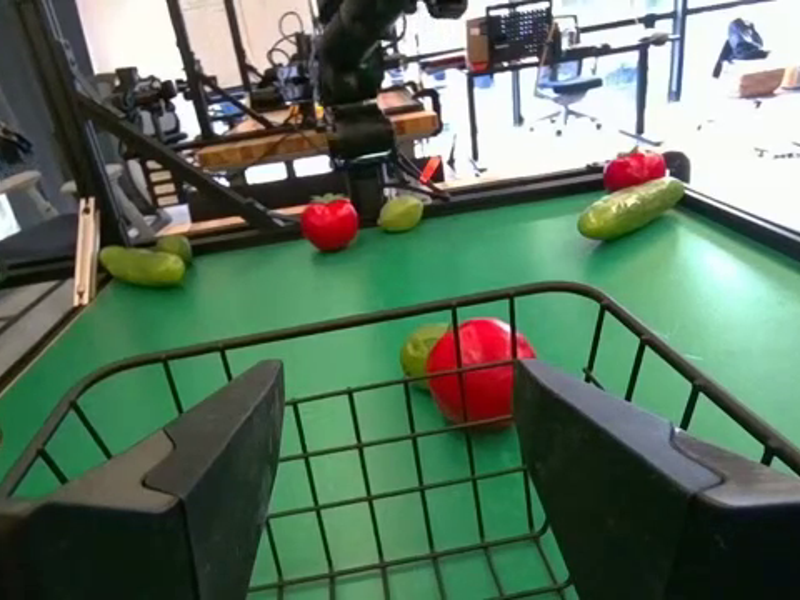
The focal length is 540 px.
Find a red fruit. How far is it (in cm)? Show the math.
Pixel: (327, 219)
Edges: (302, 225), (357, 225)
Apparent size = 357 - 302 = 55 px
Real size ≈ 6.7 cm
Distance = focal length * real size / apparent size = 540 * 6.7 / 55 = 65.8 cm
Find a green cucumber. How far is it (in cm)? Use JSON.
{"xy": [627, 209], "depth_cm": 57.3}
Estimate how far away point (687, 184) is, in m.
0.666
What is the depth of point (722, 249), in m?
0.511
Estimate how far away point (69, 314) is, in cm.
64.2
